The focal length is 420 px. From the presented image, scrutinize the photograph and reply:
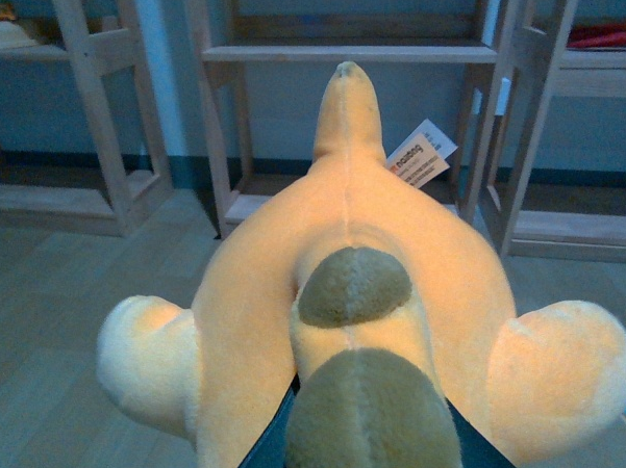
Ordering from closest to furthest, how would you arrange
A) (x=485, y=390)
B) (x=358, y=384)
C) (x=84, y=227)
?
(x=358, y=384) → (x=485, y=390) → (x=84, y=227)

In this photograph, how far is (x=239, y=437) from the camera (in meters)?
0.114

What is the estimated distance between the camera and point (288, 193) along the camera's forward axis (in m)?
0.155

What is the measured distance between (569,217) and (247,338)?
1.250 metres

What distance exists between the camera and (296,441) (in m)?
0.061

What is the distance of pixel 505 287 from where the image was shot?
14.4 cm

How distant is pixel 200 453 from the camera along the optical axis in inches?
4.84

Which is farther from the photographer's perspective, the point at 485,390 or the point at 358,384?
the point at 485,390

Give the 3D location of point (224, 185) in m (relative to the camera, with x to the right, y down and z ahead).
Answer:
(-0.242, -0.132, 1.133)

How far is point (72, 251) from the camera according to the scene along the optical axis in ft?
3.533

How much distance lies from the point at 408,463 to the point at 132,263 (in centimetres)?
108.3

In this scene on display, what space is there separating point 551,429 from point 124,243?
1137mm

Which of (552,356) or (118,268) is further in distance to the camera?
(118,268)

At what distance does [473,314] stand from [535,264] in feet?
3.318

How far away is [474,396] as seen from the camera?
4.71 inches

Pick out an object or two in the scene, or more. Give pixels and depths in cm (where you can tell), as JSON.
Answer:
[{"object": "orange-yellow plush animal", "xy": [351, 282], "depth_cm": 7.3}, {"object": "white paper tag", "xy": [419, 158]}]

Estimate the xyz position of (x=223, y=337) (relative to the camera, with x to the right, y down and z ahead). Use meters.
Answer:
(-0.028, 0.032, 0.129)

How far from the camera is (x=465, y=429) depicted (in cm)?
6.5
